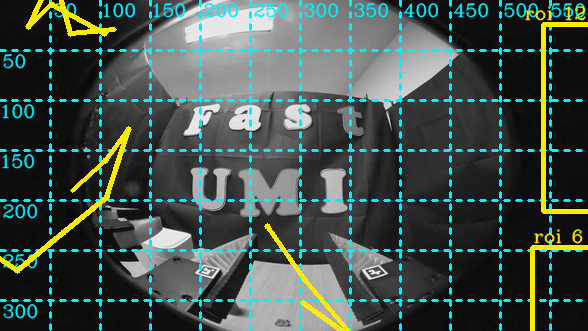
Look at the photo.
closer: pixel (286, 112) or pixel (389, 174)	pixel (389, 174)
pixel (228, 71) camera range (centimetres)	163.9
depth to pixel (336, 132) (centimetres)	98.0
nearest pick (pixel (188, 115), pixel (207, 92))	pixel (188, 115)
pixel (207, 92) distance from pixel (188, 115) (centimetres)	185.7
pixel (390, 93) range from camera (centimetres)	130.2
